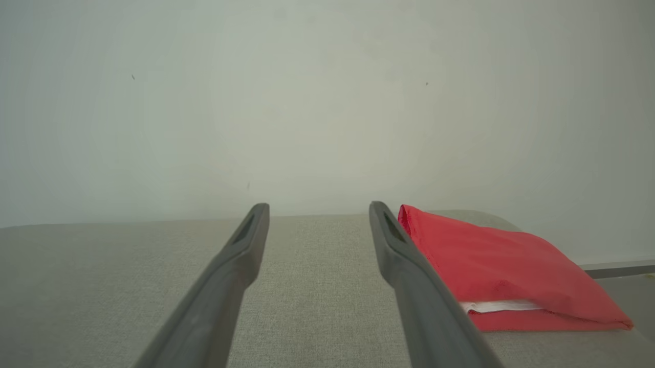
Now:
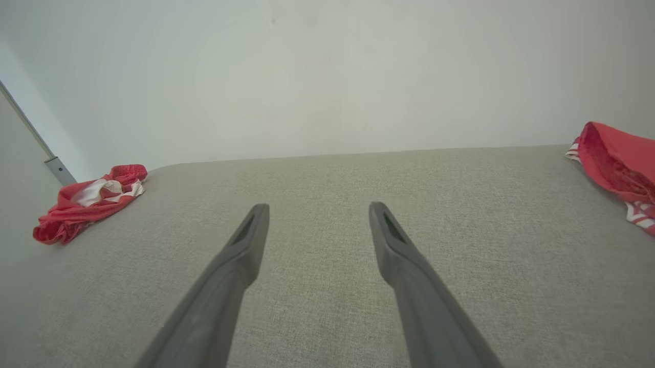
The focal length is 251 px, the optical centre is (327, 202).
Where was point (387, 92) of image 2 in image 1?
[256, 156]
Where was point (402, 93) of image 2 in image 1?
[271, 158]
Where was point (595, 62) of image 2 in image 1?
[427, 141]
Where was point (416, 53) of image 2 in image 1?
[279, 124]
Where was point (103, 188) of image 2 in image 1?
out of view
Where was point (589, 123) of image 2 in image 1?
[402, 205]
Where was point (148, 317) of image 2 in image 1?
out of view
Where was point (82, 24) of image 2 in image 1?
out of view
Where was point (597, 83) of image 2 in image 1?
[431, 158]
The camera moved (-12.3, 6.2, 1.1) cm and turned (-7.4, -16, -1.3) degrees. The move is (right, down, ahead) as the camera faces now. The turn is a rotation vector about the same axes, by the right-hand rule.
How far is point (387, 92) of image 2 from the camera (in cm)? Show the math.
Match in image 1: (256, 156)
Lens distortion: small
Without the rotation = (256, 156) rotated by (7.4, 16, 1.3) degrees = (328, 123)
Parallax in x = 328 - 387 = -59 px
Pixels from centre = 328 - 327 = 1 px
Depth = (focal length * move right - pixels from centre * move ahead) / parallax = (251 * (-12.3) - 1 * 1.1) / (-59) = (-3087.3 - 1.1) / (-59) = -3088.4 / (-59) = 52.3 cm
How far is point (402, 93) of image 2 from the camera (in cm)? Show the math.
Match in image 1: (271, 158)
Lens distortion: small
Without the rotation = (271, 158) rotated by (7.4, 16, 1.3) degrees = (343, 124)
Parallax in x = 343 - 402 = -59 px
Pixels from centre = 343 - 327 = 16 px
Depth = (focal length * move right - pixels from centre * move ahead) / parallax = (251 * (-12.3) - 16 * 1.1) / (-59) = (-3087.3 - 17.6) / (-59) = -3104.9 / (-59) = 52.6 cm
